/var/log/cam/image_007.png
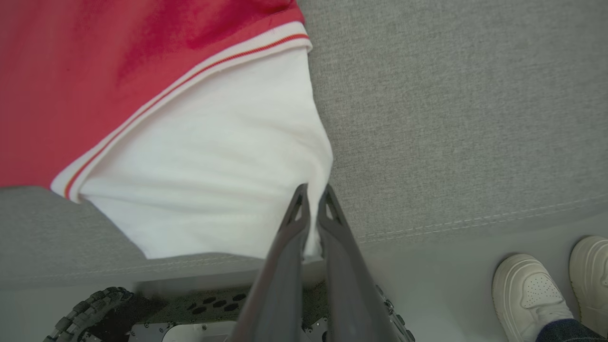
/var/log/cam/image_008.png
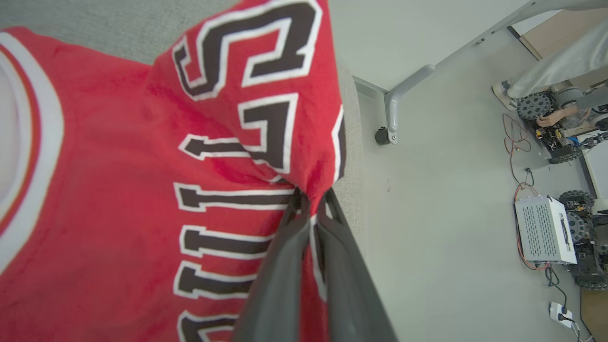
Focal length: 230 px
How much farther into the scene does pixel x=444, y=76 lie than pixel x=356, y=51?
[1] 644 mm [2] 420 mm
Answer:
[1]
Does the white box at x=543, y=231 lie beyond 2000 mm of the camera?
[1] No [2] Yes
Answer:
[1]
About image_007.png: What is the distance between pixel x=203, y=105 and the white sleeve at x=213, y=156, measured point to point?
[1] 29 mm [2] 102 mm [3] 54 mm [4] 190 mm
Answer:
[1]
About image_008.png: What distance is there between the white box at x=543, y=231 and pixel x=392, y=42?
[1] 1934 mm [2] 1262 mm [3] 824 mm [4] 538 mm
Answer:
[2]
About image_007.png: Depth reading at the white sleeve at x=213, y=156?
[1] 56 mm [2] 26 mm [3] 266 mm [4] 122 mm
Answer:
[4]
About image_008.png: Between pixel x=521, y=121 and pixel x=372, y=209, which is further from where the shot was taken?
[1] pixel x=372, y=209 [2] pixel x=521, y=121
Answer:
[2]
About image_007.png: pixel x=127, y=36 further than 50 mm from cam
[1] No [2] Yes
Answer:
[2]
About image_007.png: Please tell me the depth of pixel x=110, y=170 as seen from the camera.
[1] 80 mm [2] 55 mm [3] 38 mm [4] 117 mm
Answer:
[4]
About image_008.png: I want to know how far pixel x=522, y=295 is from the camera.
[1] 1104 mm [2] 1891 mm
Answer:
[1]
